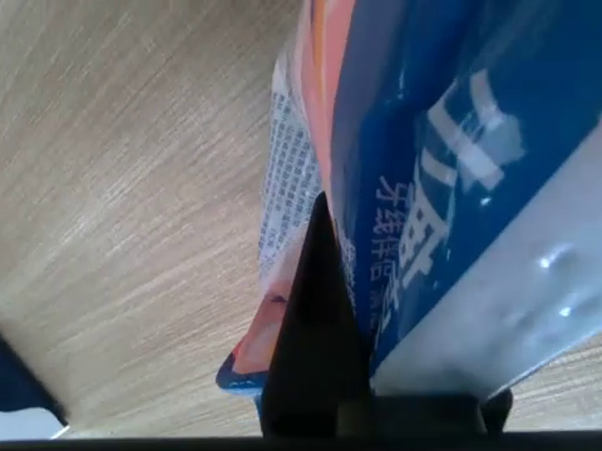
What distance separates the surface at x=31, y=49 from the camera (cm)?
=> 23.4
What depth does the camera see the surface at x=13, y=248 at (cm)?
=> 30.1
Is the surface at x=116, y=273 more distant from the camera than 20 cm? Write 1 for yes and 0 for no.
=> 1
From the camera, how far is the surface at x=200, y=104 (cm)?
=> 20.6
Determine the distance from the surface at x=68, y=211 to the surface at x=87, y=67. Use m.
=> 0.093
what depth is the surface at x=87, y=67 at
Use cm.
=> 22.4
